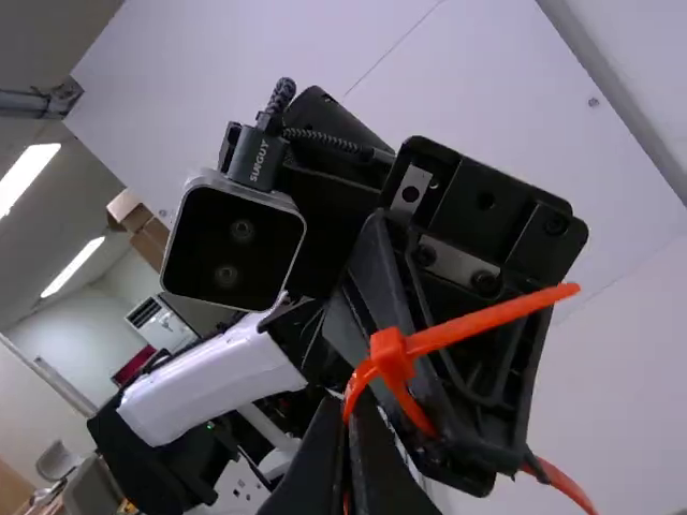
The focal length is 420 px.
Point <67, 251> closer than point <311, 101>? True or false? False
Need the farther of point <535, 287> and point <400, 282> from the camera. Point <535, 287>
If I'm looking through this camera, how far away is point <130, 339>, in centimeters? About 519.2 centimetres
